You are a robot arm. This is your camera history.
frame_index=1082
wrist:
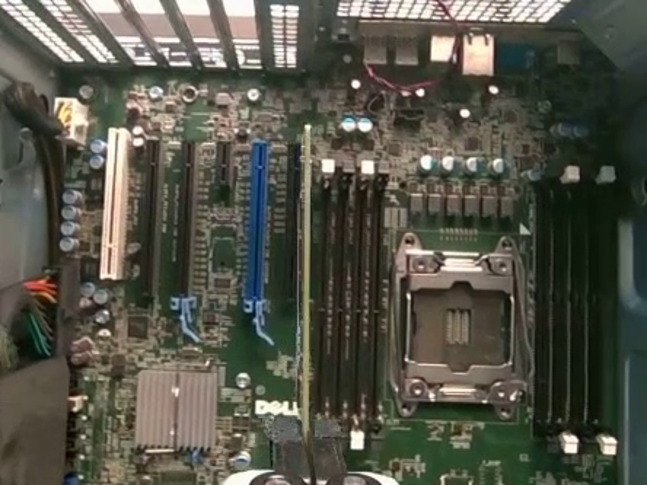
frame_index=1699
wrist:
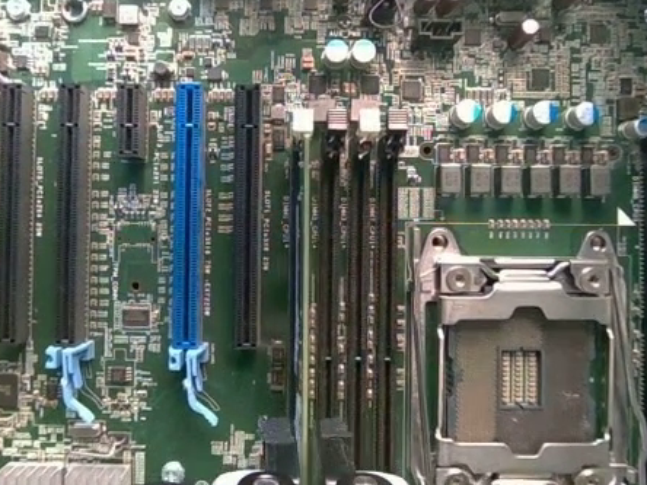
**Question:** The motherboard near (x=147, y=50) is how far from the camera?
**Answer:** ~0.198 meters.

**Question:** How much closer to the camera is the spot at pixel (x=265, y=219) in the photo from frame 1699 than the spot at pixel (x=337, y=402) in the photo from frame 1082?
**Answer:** 0.126 meters.

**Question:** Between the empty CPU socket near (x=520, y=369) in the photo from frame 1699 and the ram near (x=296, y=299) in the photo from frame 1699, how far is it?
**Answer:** ~0.082 meters.

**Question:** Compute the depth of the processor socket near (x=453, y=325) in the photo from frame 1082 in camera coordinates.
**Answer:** ~0.335 meters.

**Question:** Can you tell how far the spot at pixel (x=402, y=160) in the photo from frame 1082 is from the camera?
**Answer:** ~0.339 meters.

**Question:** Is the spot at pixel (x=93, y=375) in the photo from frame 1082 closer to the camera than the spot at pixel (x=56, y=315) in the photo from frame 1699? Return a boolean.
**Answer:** False

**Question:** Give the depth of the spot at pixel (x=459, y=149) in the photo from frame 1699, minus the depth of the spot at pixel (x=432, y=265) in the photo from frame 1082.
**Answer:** -0.128 meters.

